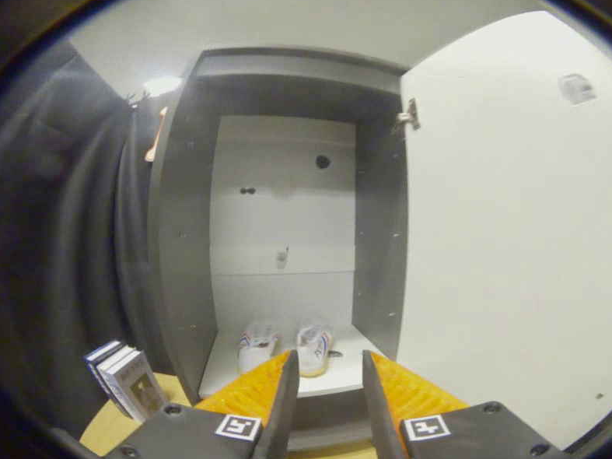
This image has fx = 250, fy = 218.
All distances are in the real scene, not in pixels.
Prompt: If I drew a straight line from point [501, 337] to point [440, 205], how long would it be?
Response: 19.7 cm.

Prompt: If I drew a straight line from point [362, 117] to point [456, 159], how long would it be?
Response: 37.4 cm.

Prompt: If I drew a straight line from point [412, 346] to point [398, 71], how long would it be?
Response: 54.7 cm.

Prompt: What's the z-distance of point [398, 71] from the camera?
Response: 36.0 cm.

